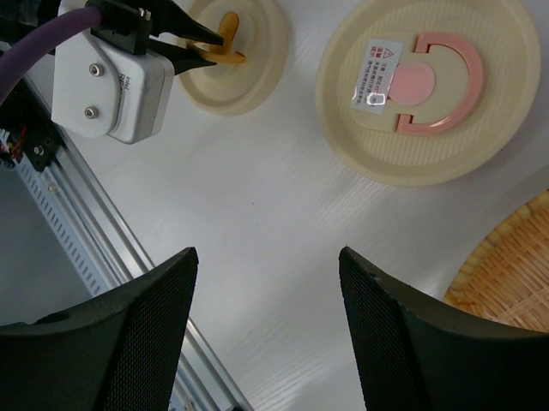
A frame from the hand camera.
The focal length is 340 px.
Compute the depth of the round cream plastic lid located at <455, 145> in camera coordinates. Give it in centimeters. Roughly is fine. Looks like 18 cm.
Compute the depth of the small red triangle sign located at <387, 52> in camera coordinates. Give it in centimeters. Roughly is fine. Looks like 19 cm.
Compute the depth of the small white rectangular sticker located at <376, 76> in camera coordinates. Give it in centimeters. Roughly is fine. Looks like 19 cm.
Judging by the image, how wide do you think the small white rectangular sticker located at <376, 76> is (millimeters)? 19 mm wide.
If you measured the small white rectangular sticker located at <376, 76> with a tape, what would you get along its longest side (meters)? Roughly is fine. I'd guess 0.04 m.
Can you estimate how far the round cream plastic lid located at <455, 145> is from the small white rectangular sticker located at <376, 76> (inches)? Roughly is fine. About 2 in.
